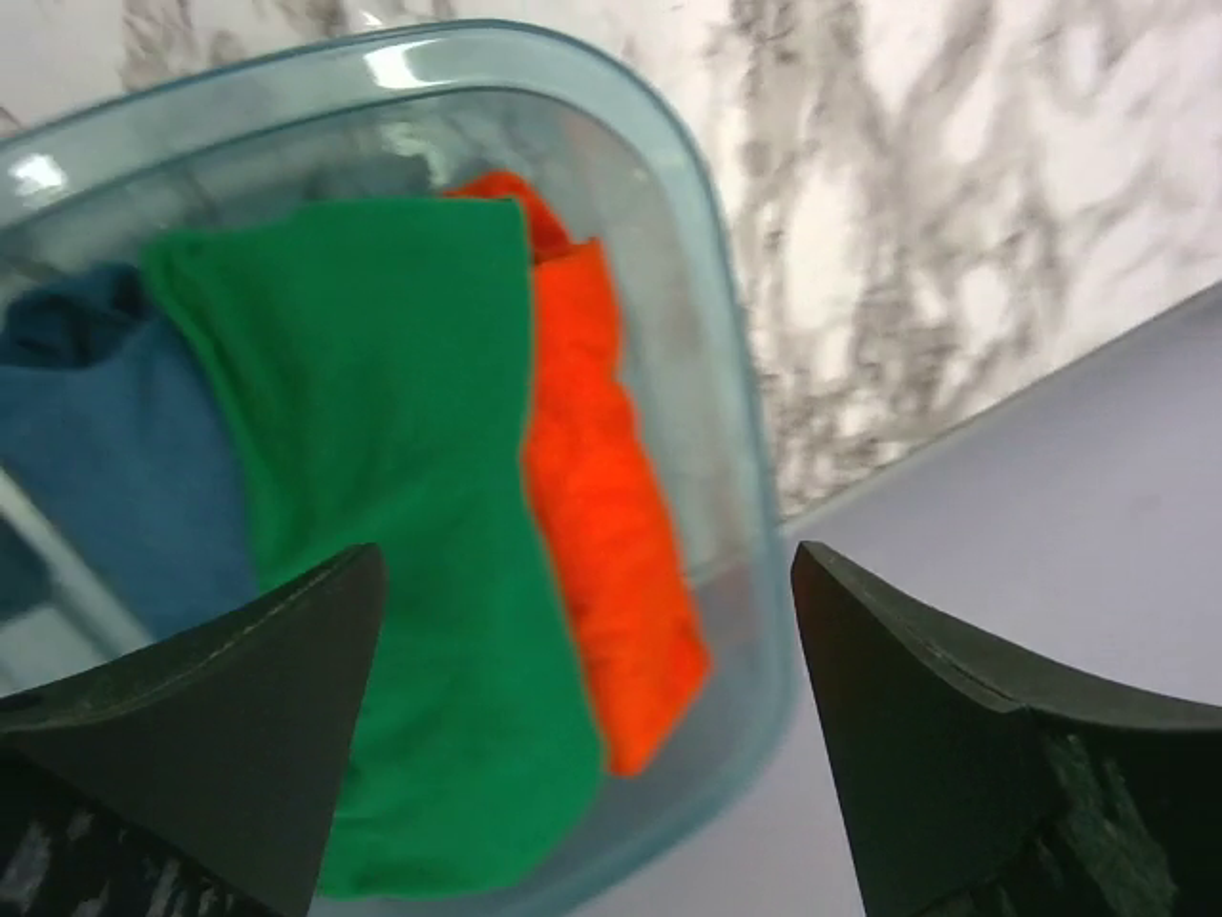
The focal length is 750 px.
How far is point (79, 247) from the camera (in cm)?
23.3
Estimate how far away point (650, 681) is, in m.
0.325
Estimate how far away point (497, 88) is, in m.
0.193
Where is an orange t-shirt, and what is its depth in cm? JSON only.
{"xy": [592, 486], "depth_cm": 27.3}
